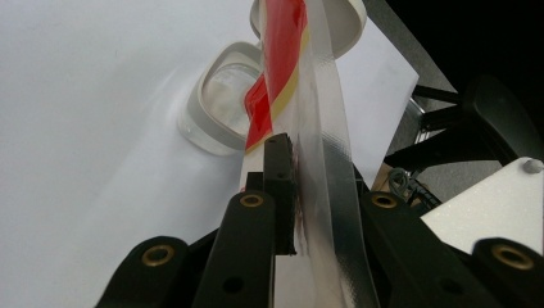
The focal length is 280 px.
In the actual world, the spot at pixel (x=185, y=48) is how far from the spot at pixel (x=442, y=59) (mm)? 1474 mm
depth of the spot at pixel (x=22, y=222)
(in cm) 22.6 cm
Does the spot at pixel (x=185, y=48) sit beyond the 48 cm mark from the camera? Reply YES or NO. NO
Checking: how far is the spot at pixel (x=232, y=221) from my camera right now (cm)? 7.0 cm
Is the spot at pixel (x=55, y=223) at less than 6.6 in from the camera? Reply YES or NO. NO
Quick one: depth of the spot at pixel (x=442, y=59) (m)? 1.379 m
